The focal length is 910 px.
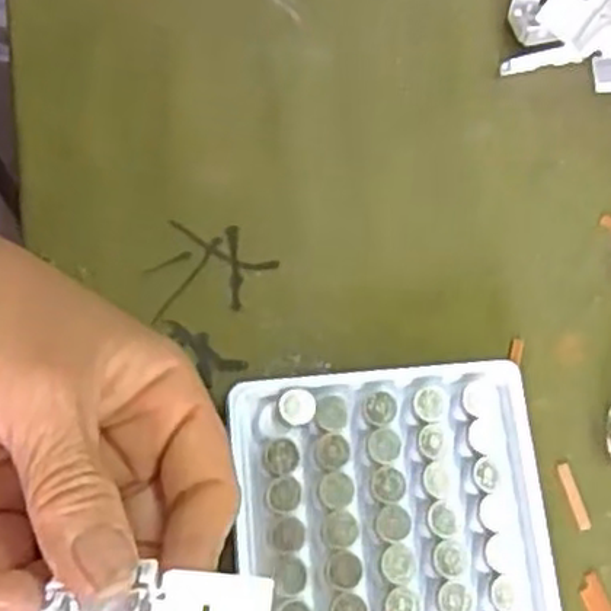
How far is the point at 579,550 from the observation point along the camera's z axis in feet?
0.978

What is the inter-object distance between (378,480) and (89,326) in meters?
0.098

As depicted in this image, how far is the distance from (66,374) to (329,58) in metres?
0.171

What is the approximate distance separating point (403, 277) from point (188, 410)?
97 mm

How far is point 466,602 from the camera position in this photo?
0.274 meters

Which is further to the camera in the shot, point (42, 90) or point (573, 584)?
point (42, 90)

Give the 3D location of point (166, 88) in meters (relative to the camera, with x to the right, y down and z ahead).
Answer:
(-0.054, -0.085, 0.353)

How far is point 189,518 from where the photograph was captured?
0.257 meters

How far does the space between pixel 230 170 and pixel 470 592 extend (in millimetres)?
166

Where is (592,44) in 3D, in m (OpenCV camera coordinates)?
(0.106, -0.096, 0.325)

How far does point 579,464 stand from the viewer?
0.306 m

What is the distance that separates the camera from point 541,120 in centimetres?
34.3

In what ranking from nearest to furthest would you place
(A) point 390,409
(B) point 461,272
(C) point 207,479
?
(C) point 207,479
(A) point 390,409
(B) point 461,272

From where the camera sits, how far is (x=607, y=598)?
29.3 centimetres

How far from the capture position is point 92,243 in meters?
0.325

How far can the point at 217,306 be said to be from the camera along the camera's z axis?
0.319 metres

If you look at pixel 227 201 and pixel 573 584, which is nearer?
pixel 573 584

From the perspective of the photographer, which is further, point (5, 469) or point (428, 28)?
point (428, 28)

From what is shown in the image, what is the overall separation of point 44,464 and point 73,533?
0.060 ft

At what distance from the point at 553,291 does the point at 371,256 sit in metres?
0.066

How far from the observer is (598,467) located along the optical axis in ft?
1.002

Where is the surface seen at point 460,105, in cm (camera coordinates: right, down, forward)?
(6.0, -7.7, 34.4)

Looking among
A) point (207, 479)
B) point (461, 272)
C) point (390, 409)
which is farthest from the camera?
point (461, 272)
